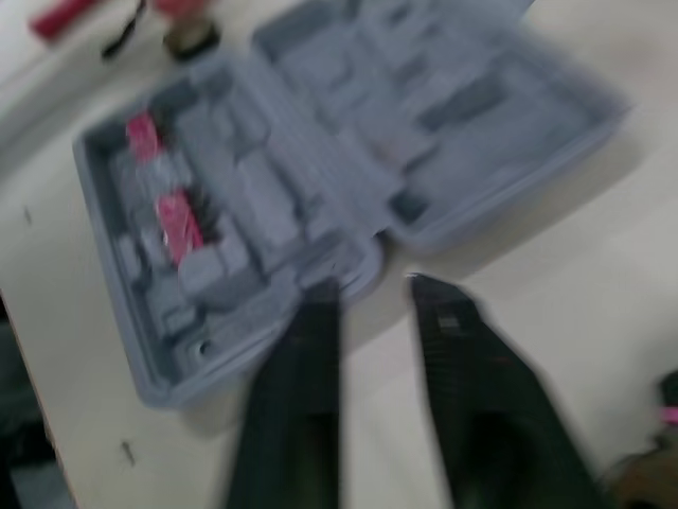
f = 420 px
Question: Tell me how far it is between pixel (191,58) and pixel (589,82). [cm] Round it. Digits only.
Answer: 26

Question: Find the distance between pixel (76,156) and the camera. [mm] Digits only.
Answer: 259

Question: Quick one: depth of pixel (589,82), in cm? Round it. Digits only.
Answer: 21

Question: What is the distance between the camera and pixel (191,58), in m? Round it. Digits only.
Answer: 0.30

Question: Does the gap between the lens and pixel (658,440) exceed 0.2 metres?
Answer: No

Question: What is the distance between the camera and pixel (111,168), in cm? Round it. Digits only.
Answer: 26

